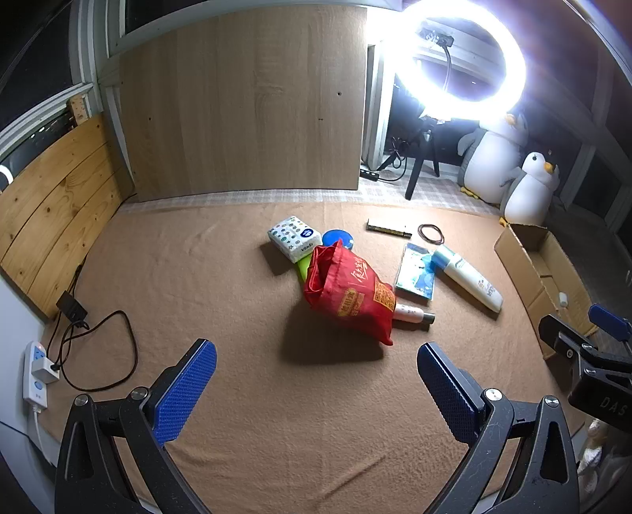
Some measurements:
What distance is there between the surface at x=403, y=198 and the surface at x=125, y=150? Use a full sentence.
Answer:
The surface at x=403, y=198 and the surface at x=125, y=150 sit about 730 millimeters from each other.
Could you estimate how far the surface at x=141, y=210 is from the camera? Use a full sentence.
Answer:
The estimated depth of the surface at x=141, y=210 from the camera is 476 millimeters.
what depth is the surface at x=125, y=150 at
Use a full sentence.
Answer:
The surface at x=125, y=150 is at a depth of 441 millimeters.
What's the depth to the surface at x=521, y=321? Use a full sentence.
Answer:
Looking through the camera, the surface at x=521, y=321 is about 298 millimeters away.
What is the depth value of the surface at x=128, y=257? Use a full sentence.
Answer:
The range from the camera to the surface at x=128, y=257 is 374 millimeters.
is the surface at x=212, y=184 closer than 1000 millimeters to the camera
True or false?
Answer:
true
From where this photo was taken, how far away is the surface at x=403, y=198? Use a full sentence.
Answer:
The surface at x=403, y=198 lies at roughly 500 millimeters from the camera.
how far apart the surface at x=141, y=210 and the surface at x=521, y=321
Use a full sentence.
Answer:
Measured point to point, the surface at x=141, y=210 and the surface at x=521, y=321 are 838 millimeters apart.
